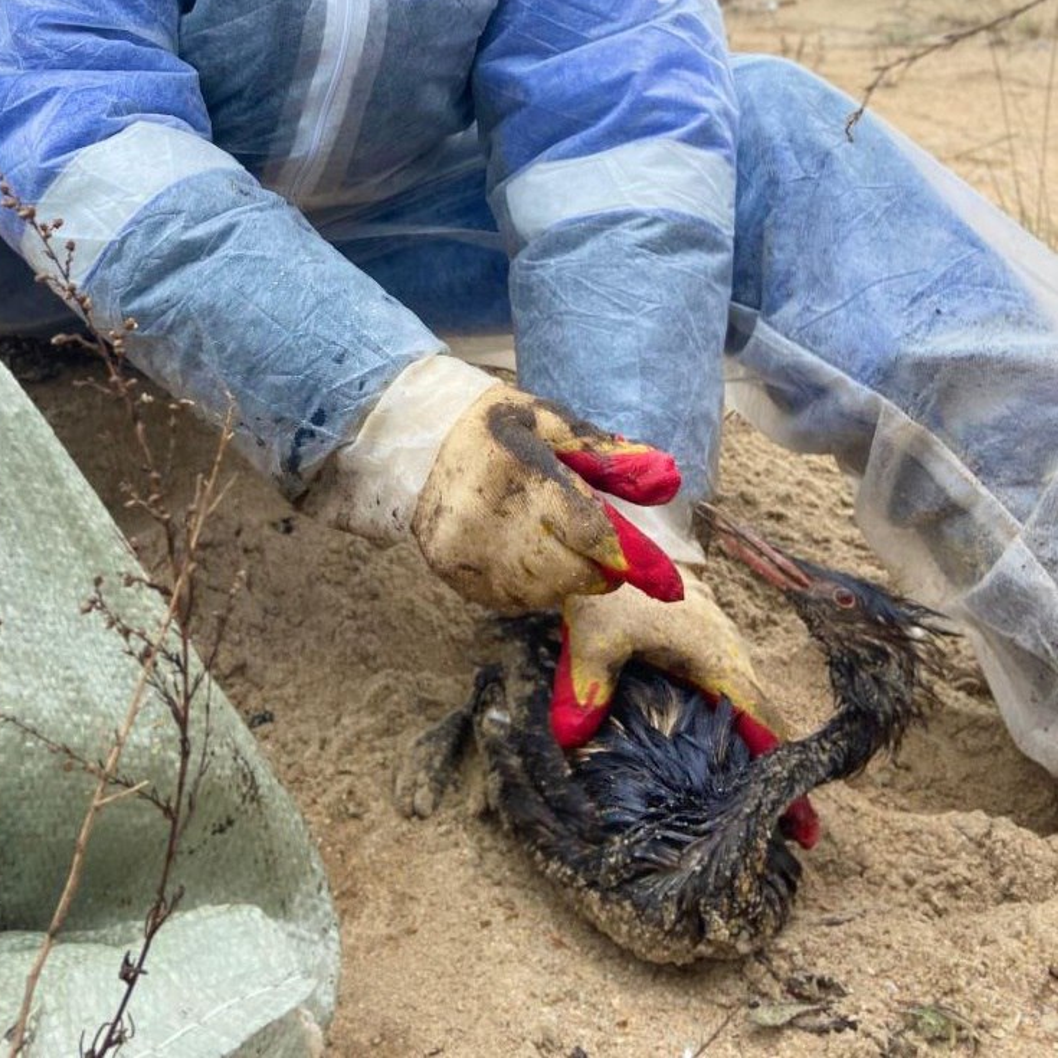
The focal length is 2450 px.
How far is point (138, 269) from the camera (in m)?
1.270
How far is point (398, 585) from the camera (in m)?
1.558
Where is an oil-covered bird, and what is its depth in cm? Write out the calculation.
Pixel: (681, 765)
Edge pixels: (409, 812), (936, 657)
Span in pixels = √((936 − 409)² + (812 − 657)²) = 549 px
Physical span ≈ 29.0 cm
Depth = focal length × physical span / span in pixels = 2450 × 29.0 / 549 = 129.4 cm
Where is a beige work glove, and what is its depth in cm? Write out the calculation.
Pixel: (498, 490)
Edge pixels: (351, 444), (674, 567)
Span in pixels = √((674 − 351)² + (567 − 444)²) = 346 px
Physical span ≈ 17.3 cm
Depth = focal length × physical span / span in pixels = 2450 × 17.3 / 346 = 122.5 cm
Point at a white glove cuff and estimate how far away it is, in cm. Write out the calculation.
Pixel: (396, 449)
Edge pixels: (340, 527), (461, 362)
Span in pixels = √((461 − 340)² + (527 − 362)²) = 205 px
Physical span ≈ 10.6 cm
Depth = focal length × physical span / span in pixels = 2450 × 10.6 / 205 = 126.7 cm
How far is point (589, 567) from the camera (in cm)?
120.3
